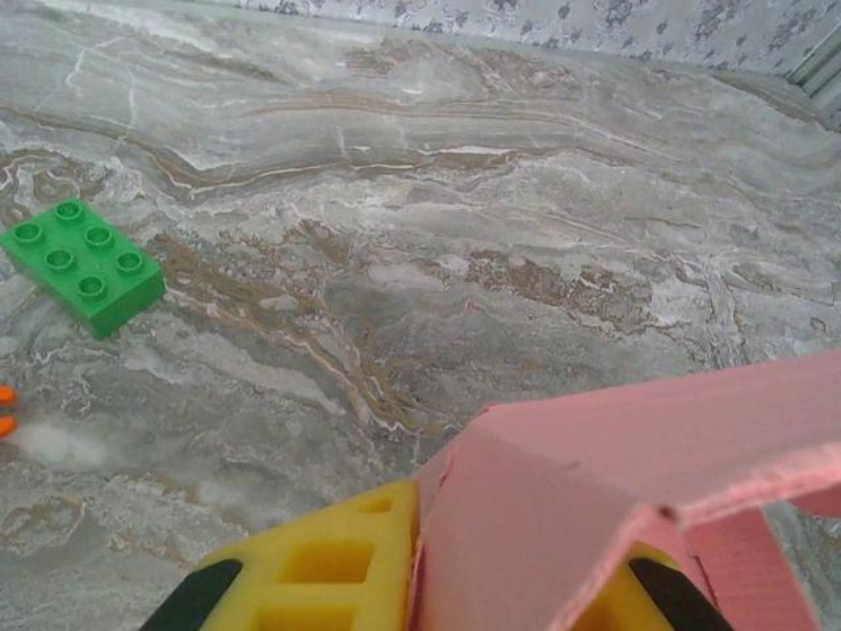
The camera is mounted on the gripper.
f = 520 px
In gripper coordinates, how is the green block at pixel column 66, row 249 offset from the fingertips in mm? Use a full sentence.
My fingers reach the green block at pixel column 66, row 249 once I move 136 millimeters to the left, 13 millimeters up and 111 millimeters forward.
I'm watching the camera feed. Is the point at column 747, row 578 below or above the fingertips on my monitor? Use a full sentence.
In the frame, the point at column 747, row 578 is below the fingertips.
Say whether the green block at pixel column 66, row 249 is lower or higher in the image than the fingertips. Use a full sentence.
In the image, the green block at pixel column 66, row 249 appears higher than the fingertips.
